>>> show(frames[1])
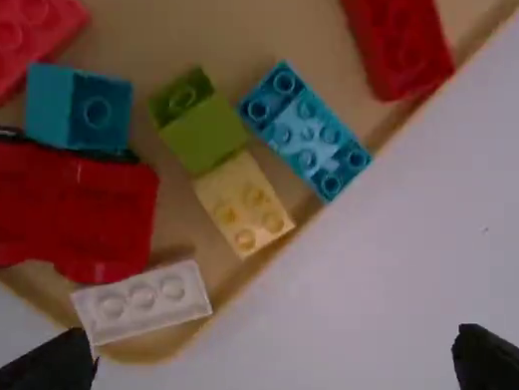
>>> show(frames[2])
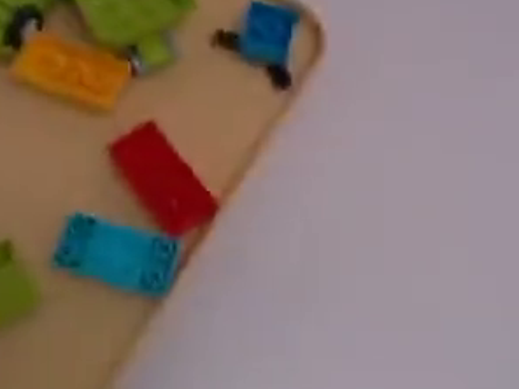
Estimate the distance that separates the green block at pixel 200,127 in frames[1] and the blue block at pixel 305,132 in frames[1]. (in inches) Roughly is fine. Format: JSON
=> {"value_in": 2}
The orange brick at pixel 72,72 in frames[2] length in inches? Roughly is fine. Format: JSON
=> {"value_in": 3}
